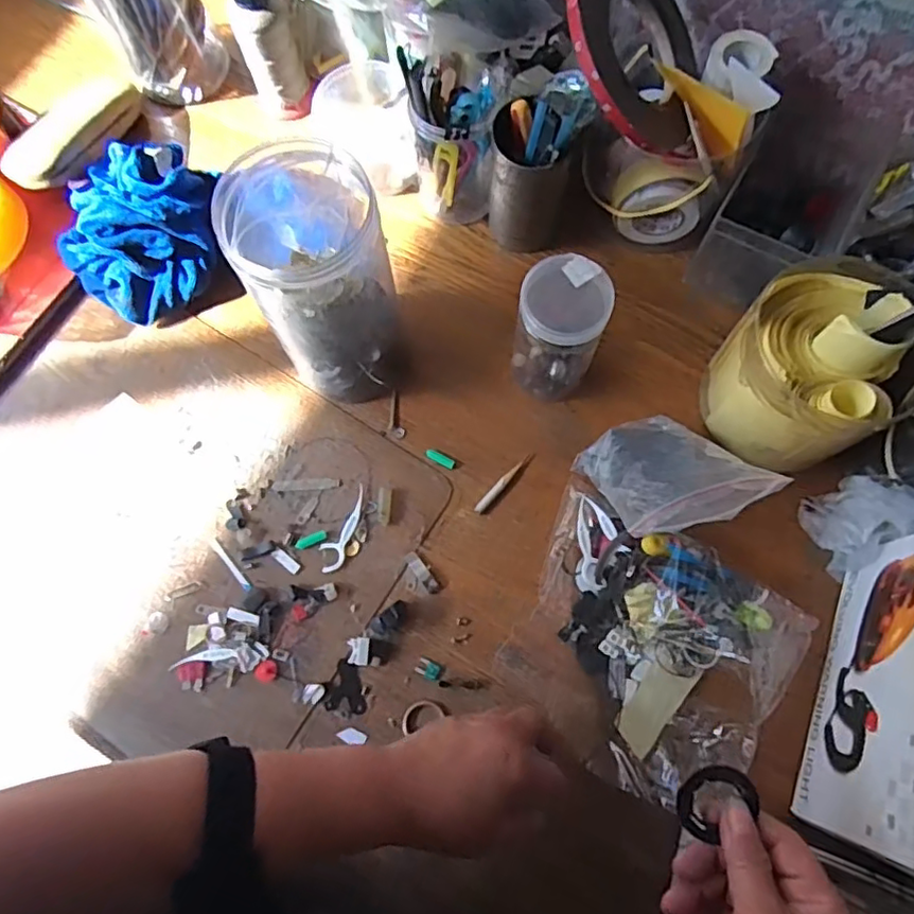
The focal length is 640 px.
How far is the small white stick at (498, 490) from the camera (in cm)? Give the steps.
Edges: (527, 458), (476, 514)
Real size ≈ 6.2 cm
Size in pixels = sqrt((527 - 476)^2 + (514 - 458)^2) = 76 px
Depth = focal length * real size / size in pixels = 640 * 6.2 / 76 = 52.2 cm
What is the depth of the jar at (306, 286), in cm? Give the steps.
Edges: (283, 139), (340, 403)
Real size ≈ 19.9 cm
Size in pixels = sqrt((340 - 283)^2 + (403 - 139)^2) = 270 px
Depth = focal length * real size / size in pixels = 640 * 19.9 / 270 = 47.2 cm
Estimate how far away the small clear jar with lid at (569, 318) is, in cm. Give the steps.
Edges: (585, 257), (528, 391)
Real size ≈ 11.3 cm
Size in pixels = sqrt((585 - 528)^2 + (391 - 257)^2) = 146 px
Depth = focal length * real size / size in pixels = 640 * 11.3 / 146 = 49.5 cm
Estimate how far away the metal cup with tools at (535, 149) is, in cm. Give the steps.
Edges: (572, 69), (510, 252)
Real size ≈ 15.6 cm
Size in pixels = sqrt((572 - 510)^2 + (252 - 69)^2) = 193 px
Depth = focal length * real size / size in pixels = 640 * 15.6 / 193 = 51.7 cm
